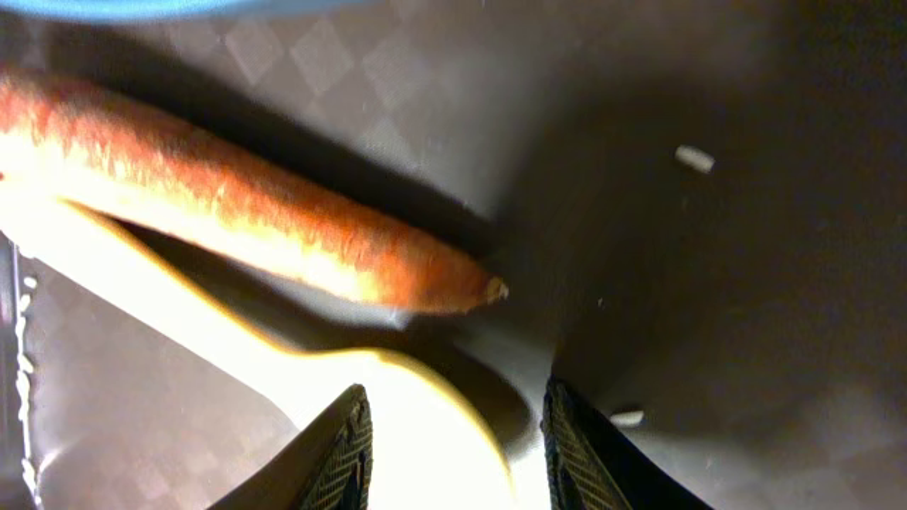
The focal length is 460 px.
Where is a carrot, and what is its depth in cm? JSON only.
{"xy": [95, 149], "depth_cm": 9.9}
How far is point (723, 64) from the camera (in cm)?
7.4
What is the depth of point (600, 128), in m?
0.082
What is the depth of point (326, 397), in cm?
11.0
